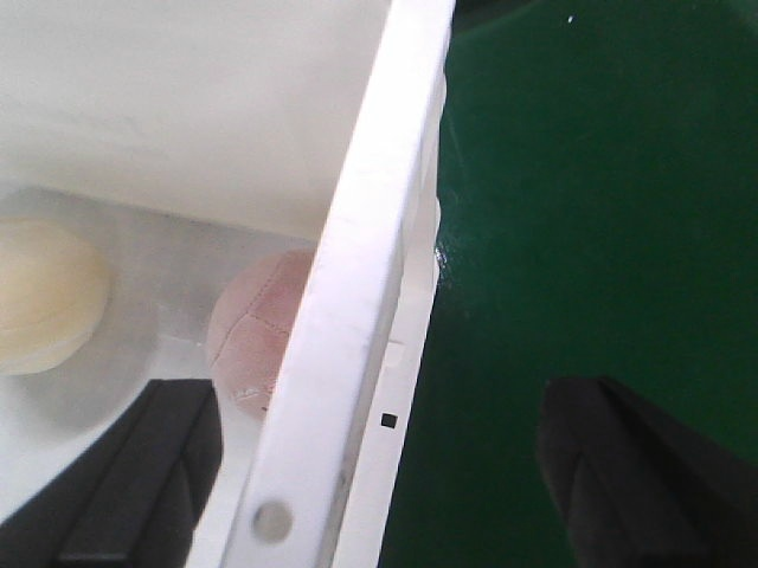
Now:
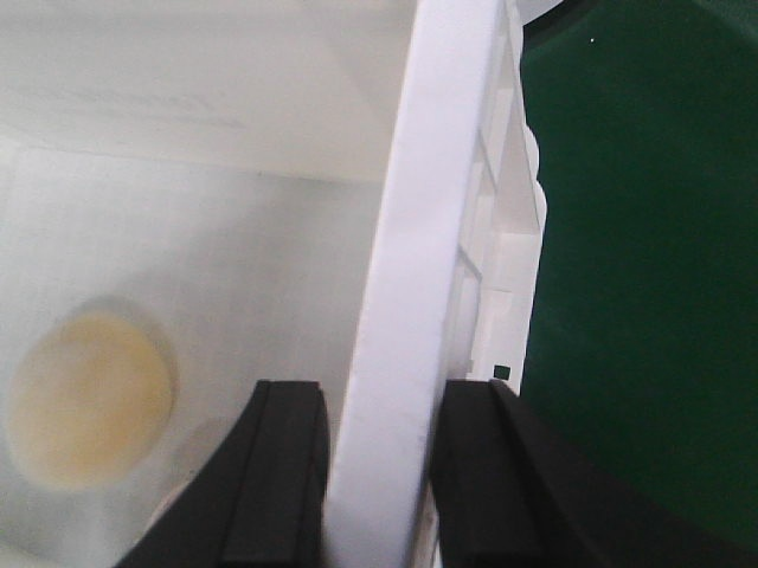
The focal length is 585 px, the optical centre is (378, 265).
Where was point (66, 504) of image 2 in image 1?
out of view
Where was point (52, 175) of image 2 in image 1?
out of view
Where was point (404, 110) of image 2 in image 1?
moved
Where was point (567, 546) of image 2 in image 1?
on the gripper
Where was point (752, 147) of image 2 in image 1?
[741, 141]
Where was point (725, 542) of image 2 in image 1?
on the gripper
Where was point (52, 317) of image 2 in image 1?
out of view
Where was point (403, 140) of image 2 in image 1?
moved
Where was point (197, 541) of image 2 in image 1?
on the gripper
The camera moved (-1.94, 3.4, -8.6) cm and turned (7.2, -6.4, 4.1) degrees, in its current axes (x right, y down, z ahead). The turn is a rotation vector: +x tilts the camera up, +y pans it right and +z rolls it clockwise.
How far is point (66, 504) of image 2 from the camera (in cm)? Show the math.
Same point in image 1: out of view, so can't triangulate
Depth ≈ 35.8 cm
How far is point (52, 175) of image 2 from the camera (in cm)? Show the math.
Same point in image 1: out of view, so can't triangulate
Depth ≈ 41.3 cm
